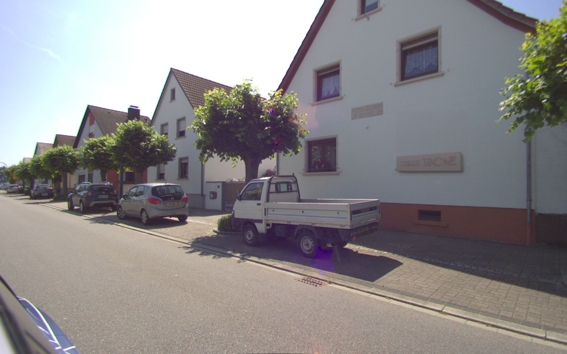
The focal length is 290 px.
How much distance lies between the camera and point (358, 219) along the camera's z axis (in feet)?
19.3

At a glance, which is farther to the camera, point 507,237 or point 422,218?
point 422,218

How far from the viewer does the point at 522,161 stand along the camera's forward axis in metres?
7.58

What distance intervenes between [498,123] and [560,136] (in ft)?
4.25

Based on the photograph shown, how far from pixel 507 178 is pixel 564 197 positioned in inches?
45.9

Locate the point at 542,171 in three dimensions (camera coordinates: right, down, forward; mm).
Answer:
(6597, -115, 7382)

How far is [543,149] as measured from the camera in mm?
7388

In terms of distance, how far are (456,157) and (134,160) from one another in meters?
14.2

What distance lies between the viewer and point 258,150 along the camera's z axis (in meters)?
9.99

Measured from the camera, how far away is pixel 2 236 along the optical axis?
8541mm

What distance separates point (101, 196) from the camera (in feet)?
53.6

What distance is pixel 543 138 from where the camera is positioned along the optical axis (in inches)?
291

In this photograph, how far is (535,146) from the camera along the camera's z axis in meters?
7.44

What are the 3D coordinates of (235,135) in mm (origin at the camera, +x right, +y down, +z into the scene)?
(-1499, -1351, 10201)

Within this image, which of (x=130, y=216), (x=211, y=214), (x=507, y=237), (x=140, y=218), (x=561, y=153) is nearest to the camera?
(x=561, y=153)

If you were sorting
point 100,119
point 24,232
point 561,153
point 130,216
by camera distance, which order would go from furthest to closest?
point 100,119, point 130,216, point 24,232, point 561,153

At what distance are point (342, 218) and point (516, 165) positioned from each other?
17.9 ft

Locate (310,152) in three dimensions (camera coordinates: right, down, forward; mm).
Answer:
(1332, -975, 12578)

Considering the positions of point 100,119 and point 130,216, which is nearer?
point 130,216

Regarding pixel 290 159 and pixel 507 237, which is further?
pixel 290 159

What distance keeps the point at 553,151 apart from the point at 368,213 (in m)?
5.20

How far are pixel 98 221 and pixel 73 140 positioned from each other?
41.4 metres

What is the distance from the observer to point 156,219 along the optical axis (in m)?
11.5
